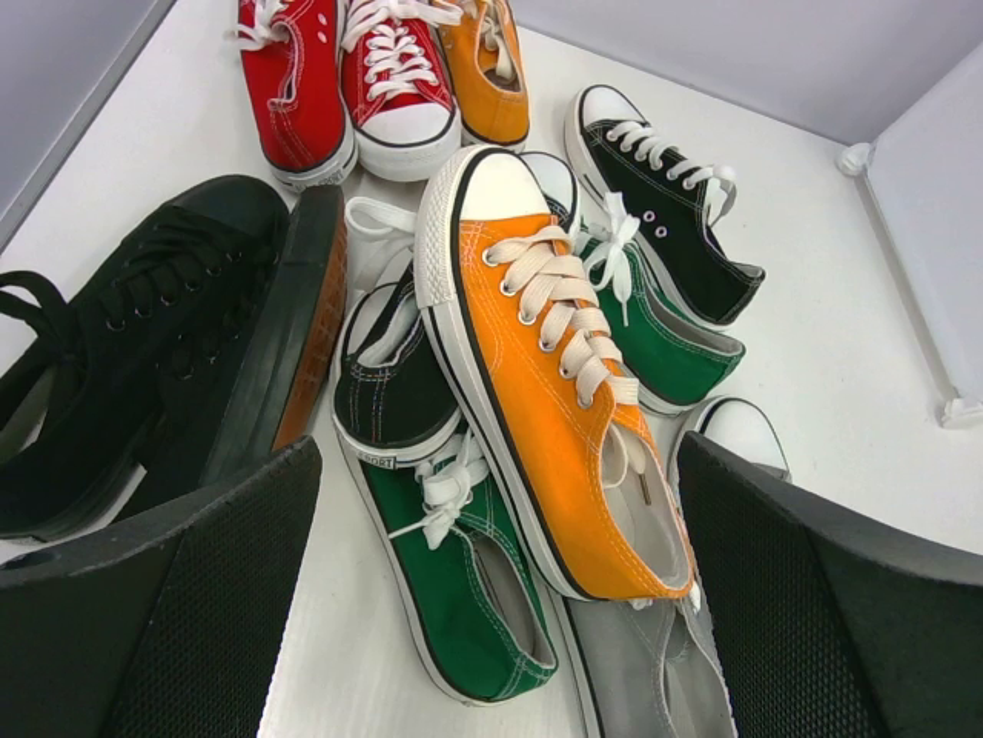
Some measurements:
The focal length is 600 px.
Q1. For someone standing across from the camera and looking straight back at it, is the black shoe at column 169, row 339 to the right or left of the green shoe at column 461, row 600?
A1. right

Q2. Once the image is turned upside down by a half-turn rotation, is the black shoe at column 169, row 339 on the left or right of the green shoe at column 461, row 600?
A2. right

